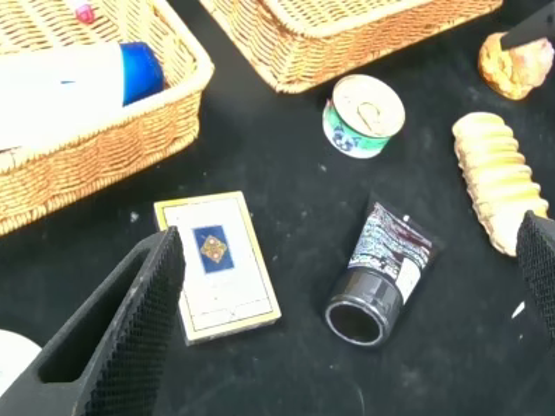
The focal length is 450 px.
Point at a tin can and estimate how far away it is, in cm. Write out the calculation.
Location: (365, 114)
Endpoints: (345, 153), (381, 81)
Size in the image = sqrt((381 - 345)**2 + (153 - 81)**2) = 80 px
True size ~ 7.0 cm
Depth = focal length * true size / size in the image = 450 * 7.0 / 80 = 39.4 cm
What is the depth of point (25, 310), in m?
0.266
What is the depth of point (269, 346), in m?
0.302
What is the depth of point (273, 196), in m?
0.348
